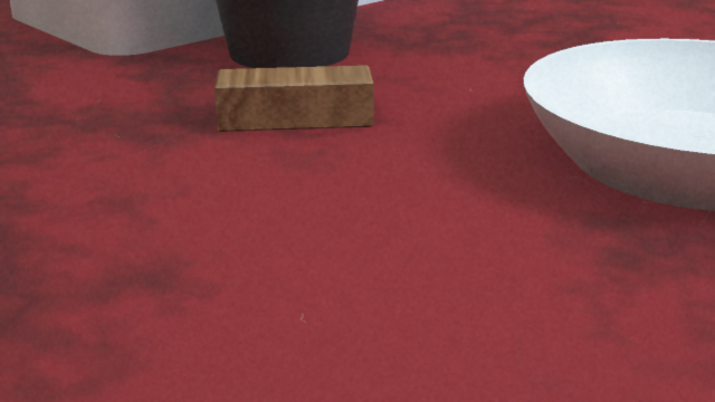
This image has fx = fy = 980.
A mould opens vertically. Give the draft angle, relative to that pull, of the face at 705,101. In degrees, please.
42
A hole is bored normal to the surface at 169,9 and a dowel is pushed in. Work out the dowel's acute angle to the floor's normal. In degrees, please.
90
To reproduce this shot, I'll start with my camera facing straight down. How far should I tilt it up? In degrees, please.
65
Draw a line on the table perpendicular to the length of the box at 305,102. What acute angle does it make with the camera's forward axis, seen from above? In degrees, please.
4
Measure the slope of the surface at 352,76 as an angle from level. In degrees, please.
1
